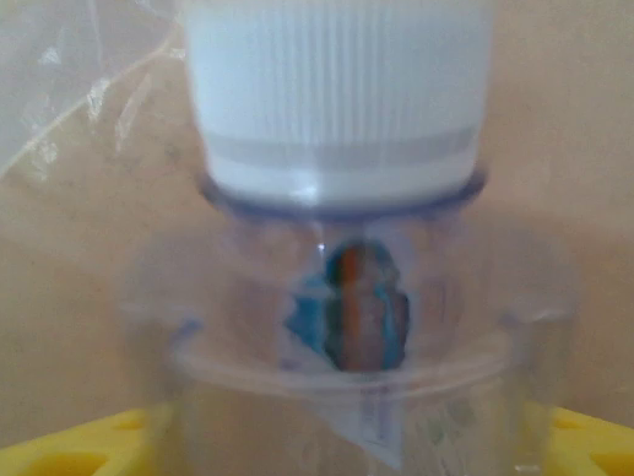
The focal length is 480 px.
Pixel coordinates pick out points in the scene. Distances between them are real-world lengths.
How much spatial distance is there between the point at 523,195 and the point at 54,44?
0.159 meters

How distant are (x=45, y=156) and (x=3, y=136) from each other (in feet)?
0.040

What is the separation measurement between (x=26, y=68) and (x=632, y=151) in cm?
17.3

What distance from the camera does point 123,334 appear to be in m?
0.190

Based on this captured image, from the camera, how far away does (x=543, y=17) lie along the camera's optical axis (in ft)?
0.411

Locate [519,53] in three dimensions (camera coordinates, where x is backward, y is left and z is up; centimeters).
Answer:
(-13.9, -6.0, 5.5)

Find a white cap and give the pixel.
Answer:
(341, 97)

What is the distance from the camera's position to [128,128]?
0.152 metres

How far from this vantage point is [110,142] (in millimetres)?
151

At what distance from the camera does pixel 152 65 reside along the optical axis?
141mm

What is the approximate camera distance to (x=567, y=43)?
129 millimetres

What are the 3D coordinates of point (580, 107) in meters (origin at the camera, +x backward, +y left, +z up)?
(-0.143, -0.082, 0.041)

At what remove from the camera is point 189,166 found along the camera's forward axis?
0.577 feet

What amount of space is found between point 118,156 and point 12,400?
0.085 meters

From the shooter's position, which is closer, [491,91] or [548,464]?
[548,464]

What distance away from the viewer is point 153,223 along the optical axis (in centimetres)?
18.2

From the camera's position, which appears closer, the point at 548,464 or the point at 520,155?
the point at 548,464
